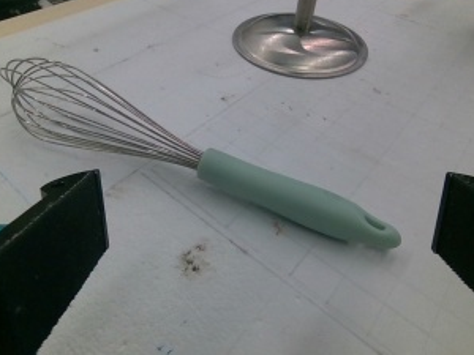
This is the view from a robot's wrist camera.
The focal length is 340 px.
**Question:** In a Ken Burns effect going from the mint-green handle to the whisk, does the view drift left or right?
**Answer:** Left

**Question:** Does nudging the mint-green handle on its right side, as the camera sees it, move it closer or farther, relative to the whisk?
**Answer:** Closer

